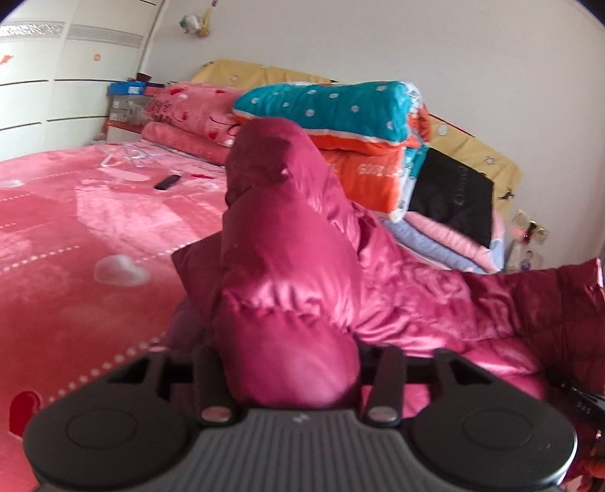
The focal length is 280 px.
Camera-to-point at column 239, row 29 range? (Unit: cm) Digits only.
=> 124.1
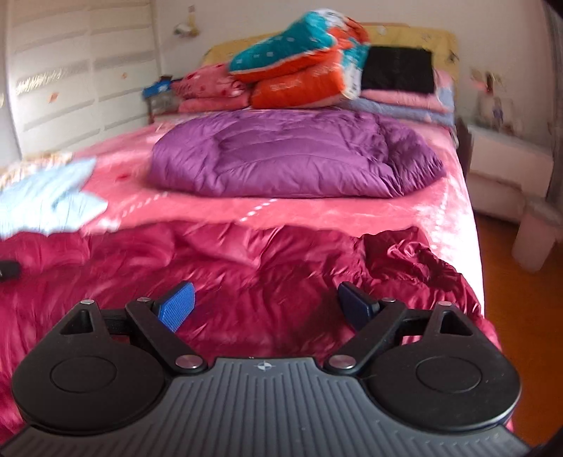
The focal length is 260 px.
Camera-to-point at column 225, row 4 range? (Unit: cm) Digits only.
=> 152.8
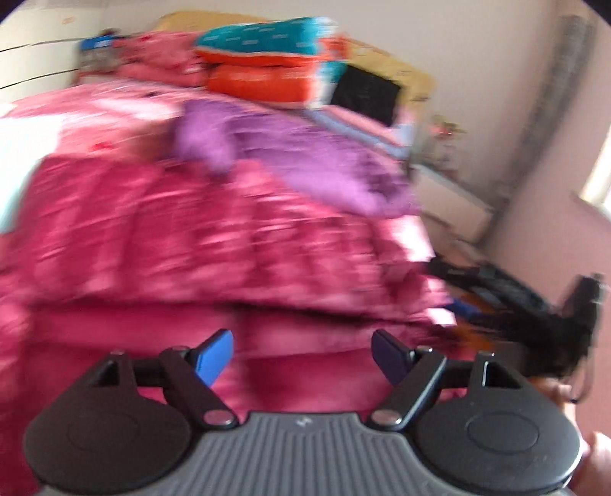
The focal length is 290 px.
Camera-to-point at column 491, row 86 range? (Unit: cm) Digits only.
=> 119.7
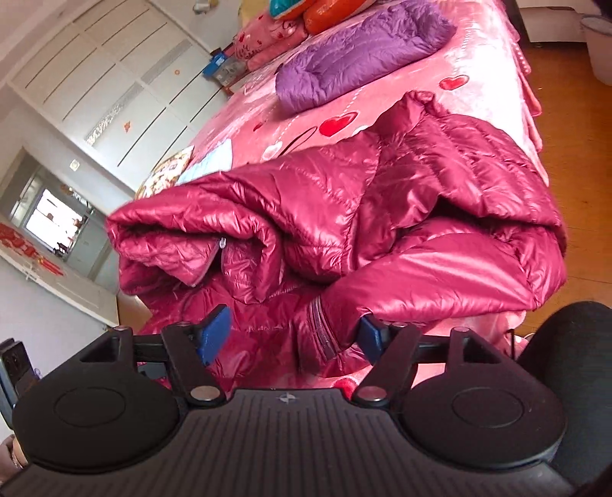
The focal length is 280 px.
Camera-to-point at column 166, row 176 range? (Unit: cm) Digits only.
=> 111.9
